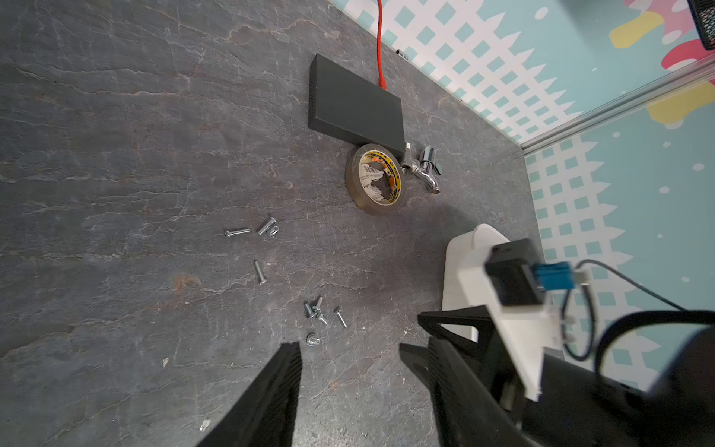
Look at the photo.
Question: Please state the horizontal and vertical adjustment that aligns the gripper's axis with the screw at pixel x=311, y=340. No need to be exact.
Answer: 2 in left, then 6 in down

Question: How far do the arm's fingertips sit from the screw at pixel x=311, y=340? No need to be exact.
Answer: Approximately 8 in

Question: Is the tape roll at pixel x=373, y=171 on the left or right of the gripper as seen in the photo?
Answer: Right

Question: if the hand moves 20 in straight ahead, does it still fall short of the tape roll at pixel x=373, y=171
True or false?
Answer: False

